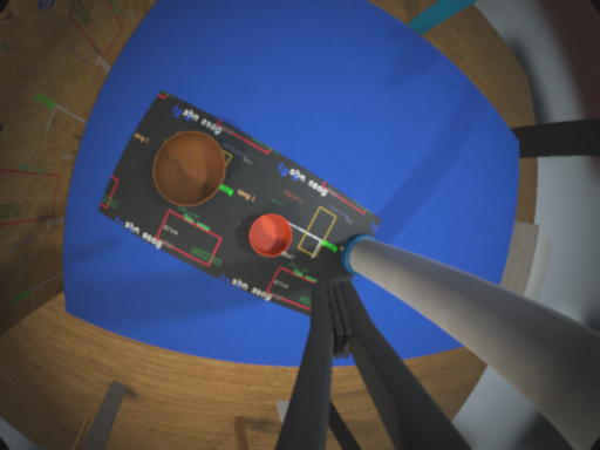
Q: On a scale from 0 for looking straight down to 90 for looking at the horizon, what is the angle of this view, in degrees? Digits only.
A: 18
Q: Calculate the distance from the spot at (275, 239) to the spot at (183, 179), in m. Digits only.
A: 0.199
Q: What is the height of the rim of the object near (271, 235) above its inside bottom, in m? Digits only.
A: 0.030
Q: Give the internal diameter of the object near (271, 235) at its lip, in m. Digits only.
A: 0.070
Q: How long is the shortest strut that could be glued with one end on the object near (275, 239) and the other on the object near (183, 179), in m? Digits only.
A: 0.080
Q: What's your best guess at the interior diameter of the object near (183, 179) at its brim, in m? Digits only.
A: 0.116
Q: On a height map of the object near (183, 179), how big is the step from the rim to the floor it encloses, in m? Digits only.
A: 0.044
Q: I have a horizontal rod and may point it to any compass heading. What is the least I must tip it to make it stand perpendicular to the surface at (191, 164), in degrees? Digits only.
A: 90
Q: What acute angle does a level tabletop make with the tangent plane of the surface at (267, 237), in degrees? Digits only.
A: 0
